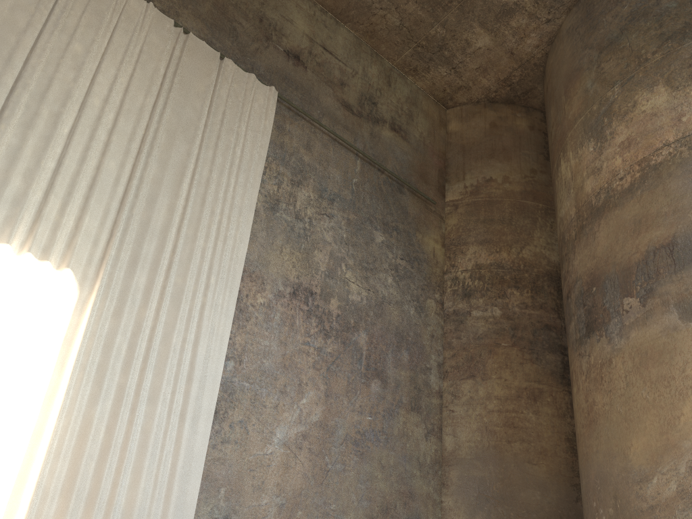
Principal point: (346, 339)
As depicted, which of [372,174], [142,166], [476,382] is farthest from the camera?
[372,174]

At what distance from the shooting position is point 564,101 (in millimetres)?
10117

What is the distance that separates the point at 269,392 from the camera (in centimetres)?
751

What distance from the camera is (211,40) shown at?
8.75m

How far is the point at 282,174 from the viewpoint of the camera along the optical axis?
8.86 m

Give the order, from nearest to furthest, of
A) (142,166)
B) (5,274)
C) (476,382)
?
(5,274)
(142,166)
(476,382)

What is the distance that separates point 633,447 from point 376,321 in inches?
157

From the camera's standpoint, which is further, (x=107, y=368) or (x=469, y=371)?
(x=469, y=371)

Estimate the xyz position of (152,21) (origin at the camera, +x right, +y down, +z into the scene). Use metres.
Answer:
(-2.58, -4.23, 7.91)

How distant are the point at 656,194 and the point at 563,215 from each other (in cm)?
209

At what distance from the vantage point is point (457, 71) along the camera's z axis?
38.7ft

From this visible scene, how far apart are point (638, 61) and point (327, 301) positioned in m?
5.70

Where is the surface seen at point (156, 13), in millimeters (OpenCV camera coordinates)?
(-2556, -4394, 8007)

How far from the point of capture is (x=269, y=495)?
705cm

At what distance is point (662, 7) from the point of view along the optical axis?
342 inches

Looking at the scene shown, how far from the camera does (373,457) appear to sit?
828 centimetres

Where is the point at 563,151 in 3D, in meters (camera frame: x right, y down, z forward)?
(3.62, -3.15, 9.90)

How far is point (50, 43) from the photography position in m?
6.78

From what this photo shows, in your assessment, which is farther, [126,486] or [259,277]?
[259,277]

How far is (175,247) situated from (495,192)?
21.9 feet

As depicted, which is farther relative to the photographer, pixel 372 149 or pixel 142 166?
pixel 372 149

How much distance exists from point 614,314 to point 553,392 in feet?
7.18

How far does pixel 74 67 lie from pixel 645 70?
7623mm
